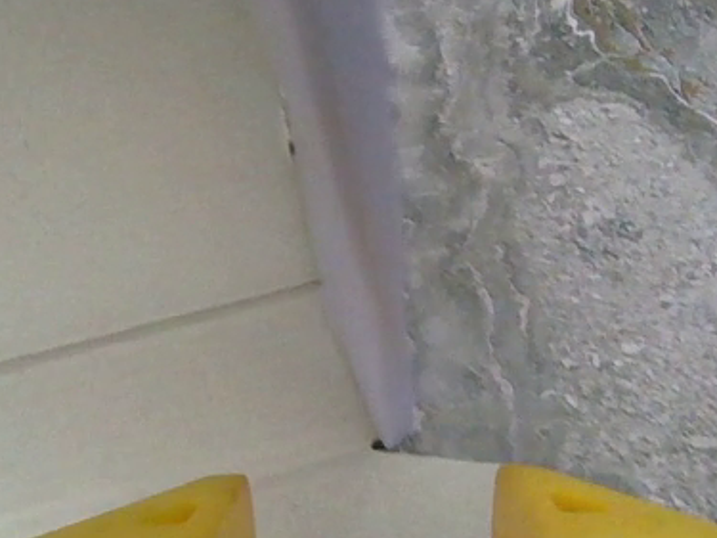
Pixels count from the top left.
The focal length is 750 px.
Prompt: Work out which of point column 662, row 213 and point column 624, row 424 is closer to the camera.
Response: Point column 624, row 424.

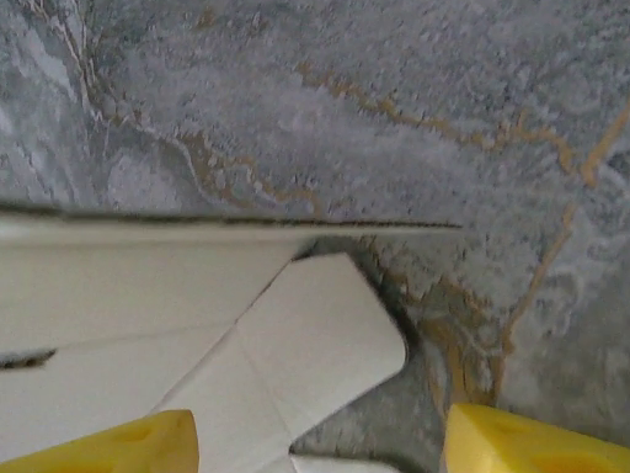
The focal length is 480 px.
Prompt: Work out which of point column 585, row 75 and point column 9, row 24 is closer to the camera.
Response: Point column 585, row 75.

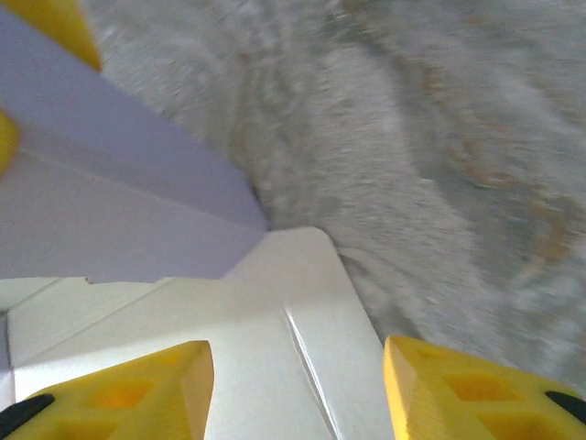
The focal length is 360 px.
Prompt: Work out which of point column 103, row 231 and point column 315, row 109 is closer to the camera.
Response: Point column 103, row 231.

